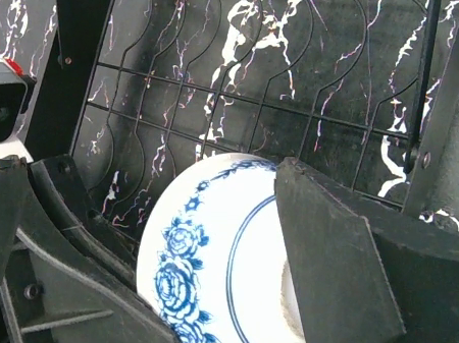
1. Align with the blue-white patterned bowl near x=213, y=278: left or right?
right
